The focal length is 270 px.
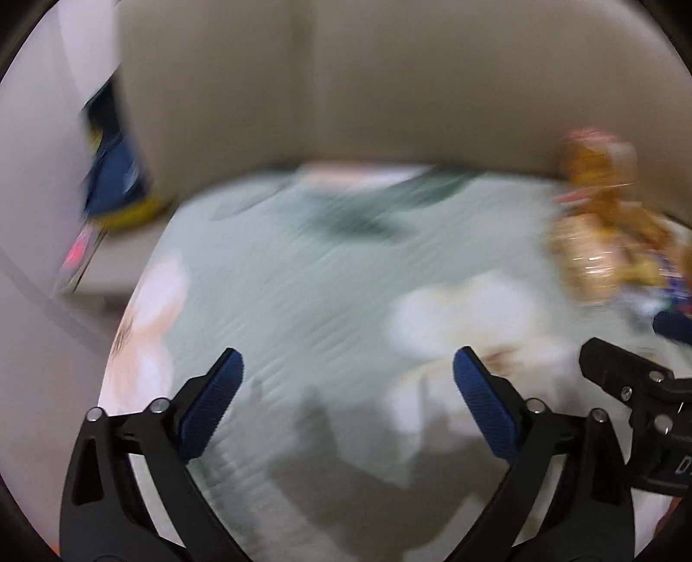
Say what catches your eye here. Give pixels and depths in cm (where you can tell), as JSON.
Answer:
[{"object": "small red packet", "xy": [77, 252]}, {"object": "pale green quilted cover", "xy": [276, 277], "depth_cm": 20.2}]

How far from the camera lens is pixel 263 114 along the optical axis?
222mm

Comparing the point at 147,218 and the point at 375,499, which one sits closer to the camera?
the point at 375,499

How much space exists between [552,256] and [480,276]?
2.95 inches

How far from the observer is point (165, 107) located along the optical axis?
194 millimetres

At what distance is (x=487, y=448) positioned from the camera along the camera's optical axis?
11.8 cm

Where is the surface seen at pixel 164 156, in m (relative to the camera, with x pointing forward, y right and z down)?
(0.238, -0.212, -0.142)

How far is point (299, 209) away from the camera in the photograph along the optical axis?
23.9cm

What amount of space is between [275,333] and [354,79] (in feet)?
0.722

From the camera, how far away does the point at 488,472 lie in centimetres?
10.9

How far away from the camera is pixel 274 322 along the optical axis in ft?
0.594

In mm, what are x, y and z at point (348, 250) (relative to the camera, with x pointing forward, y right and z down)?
(210, 3, -20)

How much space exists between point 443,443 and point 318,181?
0.248 metres

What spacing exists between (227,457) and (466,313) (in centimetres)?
18.5

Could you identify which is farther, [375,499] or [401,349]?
[401,349]

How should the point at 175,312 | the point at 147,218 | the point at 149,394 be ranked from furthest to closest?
1. the point at 147,218
2. the point at 175,312
3. the point at 149,394

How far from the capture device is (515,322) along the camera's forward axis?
16.1 cm

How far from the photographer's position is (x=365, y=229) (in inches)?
8.65
